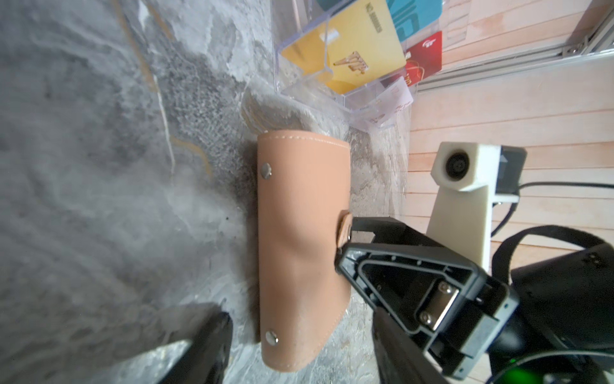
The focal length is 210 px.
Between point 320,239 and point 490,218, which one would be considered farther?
point 490,218

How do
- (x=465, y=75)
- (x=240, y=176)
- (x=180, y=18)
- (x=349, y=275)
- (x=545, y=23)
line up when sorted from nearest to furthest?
(x=180, y=18), (x=240, y=176), (x=349, y=275), (x=545, y=23), (x=465, y=75)

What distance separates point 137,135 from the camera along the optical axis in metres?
0.07

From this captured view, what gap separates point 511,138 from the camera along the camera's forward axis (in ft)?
1.94

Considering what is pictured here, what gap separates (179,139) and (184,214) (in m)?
0.03

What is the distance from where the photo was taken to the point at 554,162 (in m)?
0.55

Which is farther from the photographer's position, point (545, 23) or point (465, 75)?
point (465, 75)

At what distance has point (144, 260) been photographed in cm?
7.0

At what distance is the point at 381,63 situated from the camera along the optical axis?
0.496 ft

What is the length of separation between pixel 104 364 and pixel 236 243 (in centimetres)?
5.4

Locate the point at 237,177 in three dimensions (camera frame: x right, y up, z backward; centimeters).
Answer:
(-3.0, 0.9, -10.1)

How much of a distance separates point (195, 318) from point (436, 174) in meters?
0.18

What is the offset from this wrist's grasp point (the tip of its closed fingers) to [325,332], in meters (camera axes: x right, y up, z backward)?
(0.015, -0.020, -0.028)

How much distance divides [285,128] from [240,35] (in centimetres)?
4.8

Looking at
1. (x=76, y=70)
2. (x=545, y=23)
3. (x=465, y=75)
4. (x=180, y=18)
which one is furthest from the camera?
(x=465, y=75)

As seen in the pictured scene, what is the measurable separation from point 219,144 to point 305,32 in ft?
0.22

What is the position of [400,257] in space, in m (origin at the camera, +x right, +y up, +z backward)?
(0.062, -0.034, -0.133)

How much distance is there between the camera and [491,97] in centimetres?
61.8

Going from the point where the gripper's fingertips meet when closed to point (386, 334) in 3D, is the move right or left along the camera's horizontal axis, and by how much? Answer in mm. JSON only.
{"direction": "right", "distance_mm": 32}

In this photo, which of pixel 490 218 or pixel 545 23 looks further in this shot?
pixel 545 23

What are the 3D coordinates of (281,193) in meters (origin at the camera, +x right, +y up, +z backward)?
(-0.008, 0.002, -0.095)

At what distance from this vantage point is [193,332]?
86 millimetres

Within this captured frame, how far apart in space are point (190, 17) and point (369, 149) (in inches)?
9.65

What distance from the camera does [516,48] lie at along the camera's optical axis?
1.839ft

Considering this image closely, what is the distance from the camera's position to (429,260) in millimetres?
129

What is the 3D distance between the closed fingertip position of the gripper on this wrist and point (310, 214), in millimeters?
44

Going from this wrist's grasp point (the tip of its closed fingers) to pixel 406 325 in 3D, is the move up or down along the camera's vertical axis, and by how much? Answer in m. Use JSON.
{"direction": "down", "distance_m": 0.024}
